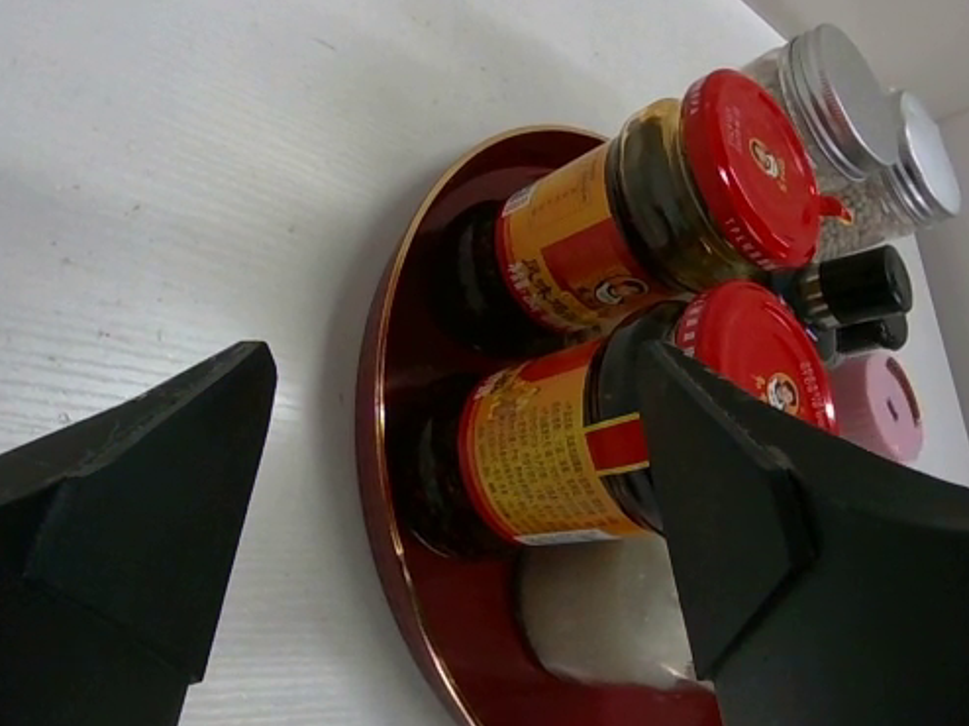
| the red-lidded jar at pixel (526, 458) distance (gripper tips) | 0.08 m |
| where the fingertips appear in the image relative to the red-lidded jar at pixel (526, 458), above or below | above |
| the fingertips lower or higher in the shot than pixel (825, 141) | lower |
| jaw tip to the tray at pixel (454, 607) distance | 0.16 m |
